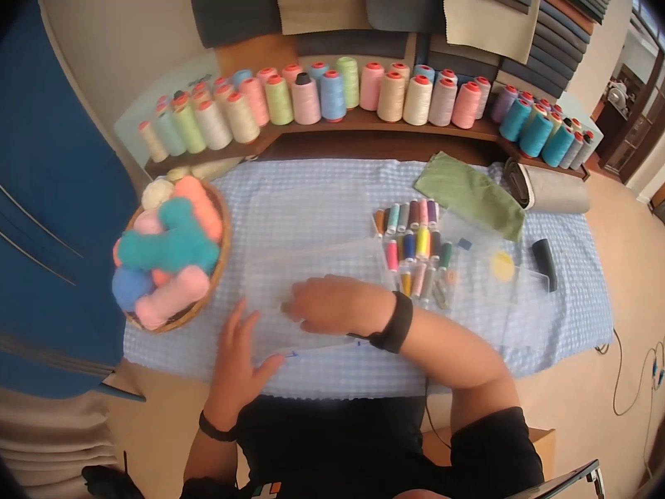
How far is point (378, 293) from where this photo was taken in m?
0.286

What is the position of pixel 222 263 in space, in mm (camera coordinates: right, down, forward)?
(-175, 23, 382)

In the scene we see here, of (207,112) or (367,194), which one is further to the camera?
(367,194)

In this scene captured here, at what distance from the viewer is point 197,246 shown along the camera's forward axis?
352 mm

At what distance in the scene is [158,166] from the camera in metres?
0.489

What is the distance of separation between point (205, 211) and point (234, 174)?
18.5 centimetres

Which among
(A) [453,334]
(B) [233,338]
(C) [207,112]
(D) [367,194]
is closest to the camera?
(A) [453,334]

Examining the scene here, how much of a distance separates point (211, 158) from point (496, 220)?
0.615 metres

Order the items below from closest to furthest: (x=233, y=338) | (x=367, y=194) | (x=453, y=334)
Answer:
(x=453, y=334) → (x=233, y=338) → (x=367, y=194)

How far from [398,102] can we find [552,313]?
53.5 cm

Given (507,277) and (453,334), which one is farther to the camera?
(507,277)

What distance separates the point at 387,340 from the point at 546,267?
0.419 m

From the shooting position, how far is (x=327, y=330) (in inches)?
11.74

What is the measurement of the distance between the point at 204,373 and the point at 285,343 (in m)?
0.161

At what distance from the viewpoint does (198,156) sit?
48.7 centimetres

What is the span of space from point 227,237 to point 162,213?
0.126 m

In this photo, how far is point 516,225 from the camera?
409mm

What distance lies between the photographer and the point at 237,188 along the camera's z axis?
0.543 meters

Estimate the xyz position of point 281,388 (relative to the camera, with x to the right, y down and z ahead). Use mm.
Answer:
(-84, 227, 369)

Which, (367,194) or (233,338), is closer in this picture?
(233,338)

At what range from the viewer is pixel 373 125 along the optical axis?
19.48 inches

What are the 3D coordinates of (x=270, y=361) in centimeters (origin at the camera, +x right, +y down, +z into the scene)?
(-8.9, 16.0, 33.6)

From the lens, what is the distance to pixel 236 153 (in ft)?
1.579
